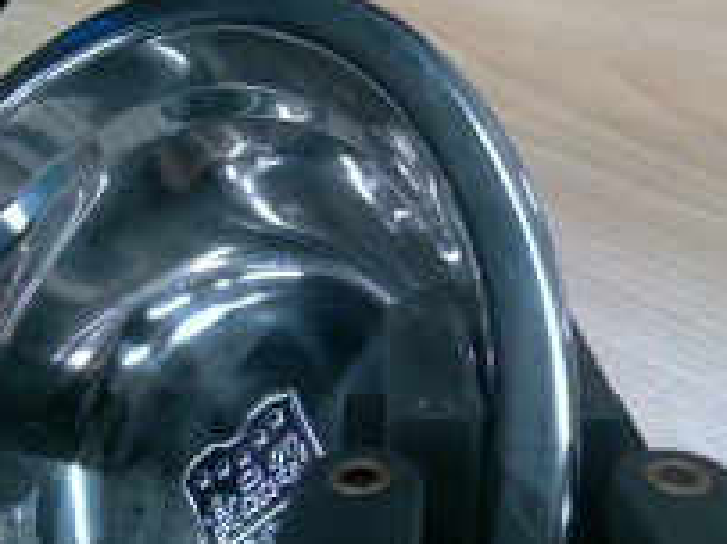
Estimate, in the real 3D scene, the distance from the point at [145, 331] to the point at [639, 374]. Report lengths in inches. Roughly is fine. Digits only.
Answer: 4
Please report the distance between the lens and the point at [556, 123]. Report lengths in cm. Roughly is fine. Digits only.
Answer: 20
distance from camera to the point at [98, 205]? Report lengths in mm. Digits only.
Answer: 134
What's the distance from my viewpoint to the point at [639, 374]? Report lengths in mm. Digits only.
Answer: 158
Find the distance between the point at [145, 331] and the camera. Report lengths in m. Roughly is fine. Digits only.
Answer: 0.14
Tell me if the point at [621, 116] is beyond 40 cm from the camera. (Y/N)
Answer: N.
